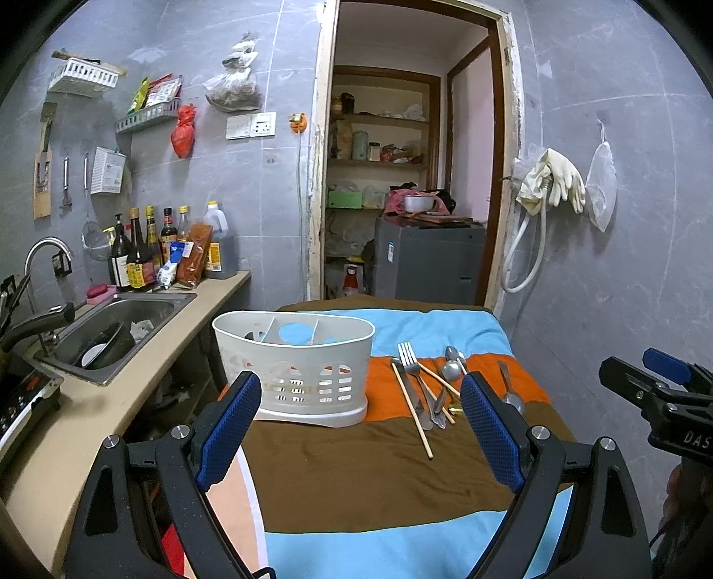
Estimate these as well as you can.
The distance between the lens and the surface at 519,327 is 39.7 in.
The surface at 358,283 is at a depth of 76.8 in.
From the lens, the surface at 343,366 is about 11.4 in away.
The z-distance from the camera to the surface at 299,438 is 11.5 in.
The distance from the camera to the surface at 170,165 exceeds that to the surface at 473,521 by 21.3 in.
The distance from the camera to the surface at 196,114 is 26.1 in.
